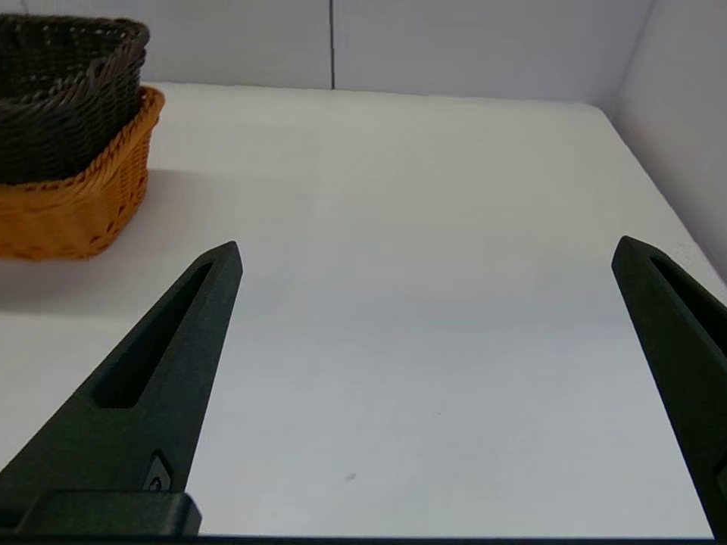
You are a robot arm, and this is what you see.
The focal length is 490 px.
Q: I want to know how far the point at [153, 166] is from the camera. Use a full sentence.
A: From the viewpoint of this photo, the point at [153, 166] is 23.7 in away.
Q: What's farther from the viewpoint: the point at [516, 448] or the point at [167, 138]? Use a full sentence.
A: Between the point at [516, 448] and the point at [167, 138], the greater distance from the camera belongs to the point at [167, 138].
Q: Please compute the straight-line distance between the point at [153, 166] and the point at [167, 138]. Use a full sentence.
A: Going straight from the point at [153, 166] to the point at [167, 138] covers 2.9 in.
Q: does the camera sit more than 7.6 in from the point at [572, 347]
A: yes
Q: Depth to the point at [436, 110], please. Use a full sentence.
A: By my estimate, the point at [436, 110] is 28.7 in from the camera.
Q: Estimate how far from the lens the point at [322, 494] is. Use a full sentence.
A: Looking through the camera, the point at [322, 494] is about 11.8 in away.
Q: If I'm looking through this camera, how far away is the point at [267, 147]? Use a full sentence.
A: The distance between the lens and the point at [267, 147] is 25.1 in.
